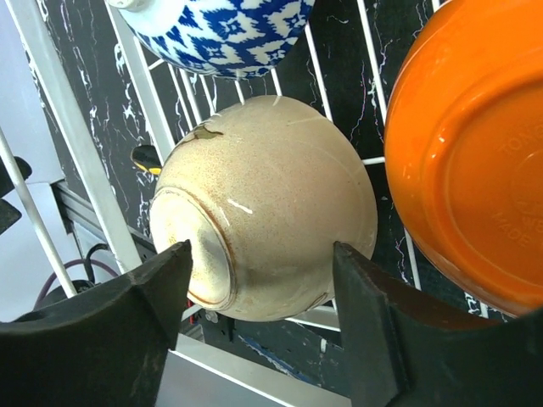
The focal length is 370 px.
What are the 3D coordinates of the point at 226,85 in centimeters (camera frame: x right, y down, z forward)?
(-3.3, -8.5, 26.7)

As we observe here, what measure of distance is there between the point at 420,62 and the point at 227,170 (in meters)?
0.077

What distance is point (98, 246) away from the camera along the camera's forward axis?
1.724 ft

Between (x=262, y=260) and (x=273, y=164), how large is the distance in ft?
0.124

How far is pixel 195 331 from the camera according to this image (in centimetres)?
44.6

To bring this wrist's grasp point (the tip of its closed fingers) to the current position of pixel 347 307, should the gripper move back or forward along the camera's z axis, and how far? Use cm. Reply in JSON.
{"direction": "back", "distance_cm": 2.6}

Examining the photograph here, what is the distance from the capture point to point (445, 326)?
6.0 cm

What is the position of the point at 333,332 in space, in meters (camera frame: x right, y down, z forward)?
(0.050, 0.103, 0.291)

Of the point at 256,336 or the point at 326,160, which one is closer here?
the point at 326,160

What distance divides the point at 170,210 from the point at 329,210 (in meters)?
0.069

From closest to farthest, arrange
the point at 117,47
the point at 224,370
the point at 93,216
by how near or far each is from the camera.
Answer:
1. the point at 224,370
2. the point at 117,47
3. the point at 93,216

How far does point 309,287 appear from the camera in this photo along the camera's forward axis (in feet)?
0.504

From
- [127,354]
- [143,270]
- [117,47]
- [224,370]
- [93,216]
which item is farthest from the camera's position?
[93,216]

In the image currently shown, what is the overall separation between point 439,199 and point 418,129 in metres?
0.020

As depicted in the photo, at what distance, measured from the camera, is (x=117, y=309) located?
0.083 m

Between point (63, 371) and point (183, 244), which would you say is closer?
point (63, 371)

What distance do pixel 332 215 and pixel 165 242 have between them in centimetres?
8.2

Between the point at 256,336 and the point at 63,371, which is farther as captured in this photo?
the point at 256,336

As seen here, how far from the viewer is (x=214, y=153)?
5.89 inches

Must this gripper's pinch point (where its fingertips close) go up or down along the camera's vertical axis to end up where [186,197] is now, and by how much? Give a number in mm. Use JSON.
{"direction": "up", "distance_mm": 22}

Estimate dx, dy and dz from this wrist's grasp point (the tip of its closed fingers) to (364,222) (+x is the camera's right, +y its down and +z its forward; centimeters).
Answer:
(4.4, -1.1, 0.7)

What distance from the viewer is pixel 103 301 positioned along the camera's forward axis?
8.5cm

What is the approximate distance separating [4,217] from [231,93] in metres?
0.159

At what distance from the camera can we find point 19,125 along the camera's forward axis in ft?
1.791

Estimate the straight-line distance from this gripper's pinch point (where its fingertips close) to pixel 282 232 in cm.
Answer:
1.5

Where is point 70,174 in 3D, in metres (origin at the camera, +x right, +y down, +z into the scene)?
(-0.303, -0.044, 0.559)

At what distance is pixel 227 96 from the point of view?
10.64 inches
